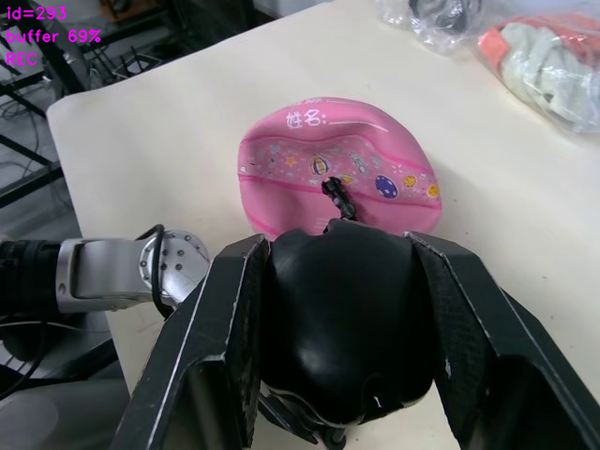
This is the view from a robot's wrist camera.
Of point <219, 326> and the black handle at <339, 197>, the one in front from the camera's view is point <219, 326>.
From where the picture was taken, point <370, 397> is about 0.07 meters away.
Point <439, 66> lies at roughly 0.57 meters from the camera.
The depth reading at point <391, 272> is 0.08 meters.
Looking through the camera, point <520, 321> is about 0.06 meters away.
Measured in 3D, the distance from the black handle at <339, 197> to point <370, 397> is 0.27 meters.
